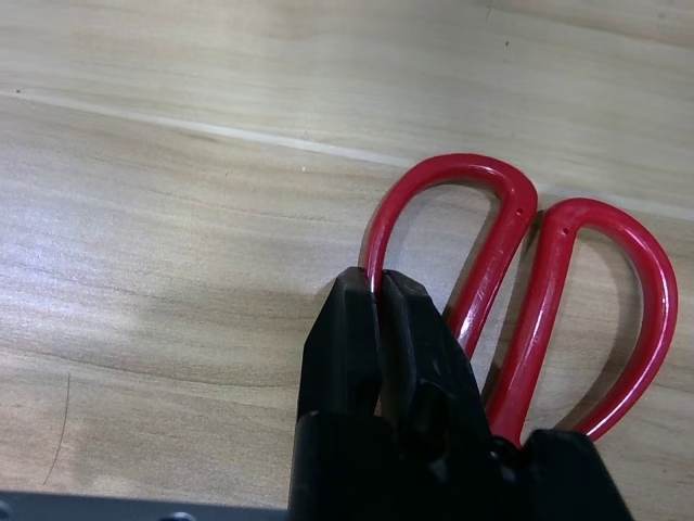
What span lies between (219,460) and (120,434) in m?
0.03

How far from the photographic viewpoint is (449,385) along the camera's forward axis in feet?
0.24

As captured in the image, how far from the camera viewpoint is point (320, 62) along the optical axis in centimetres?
14.0

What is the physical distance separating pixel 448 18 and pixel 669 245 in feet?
0.34

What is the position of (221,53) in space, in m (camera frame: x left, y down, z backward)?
(0.041, -0.071, -0.140)

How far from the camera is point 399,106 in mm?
136

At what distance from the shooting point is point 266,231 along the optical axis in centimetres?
12.7

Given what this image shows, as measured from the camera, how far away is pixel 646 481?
0.372ft

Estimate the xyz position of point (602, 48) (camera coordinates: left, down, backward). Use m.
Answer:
(-0.088, -0.074, -0.141)

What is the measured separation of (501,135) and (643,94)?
51 mm

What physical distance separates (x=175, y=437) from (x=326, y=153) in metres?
0.09

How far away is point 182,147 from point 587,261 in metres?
0.13

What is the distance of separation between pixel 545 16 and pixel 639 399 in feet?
0.42

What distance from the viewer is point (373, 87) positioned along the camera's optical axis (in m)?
0.14

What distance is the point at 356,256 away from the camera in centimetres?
12.4

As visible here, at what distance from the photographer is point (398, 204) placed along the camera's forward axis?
0.381ft

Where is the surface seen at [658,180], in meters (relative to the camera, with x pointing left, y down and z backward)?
(-0.099, -0.027, -0.131)

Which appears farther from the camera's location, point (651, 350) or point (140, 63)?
point (140, 63)

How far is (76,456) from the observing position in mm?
113
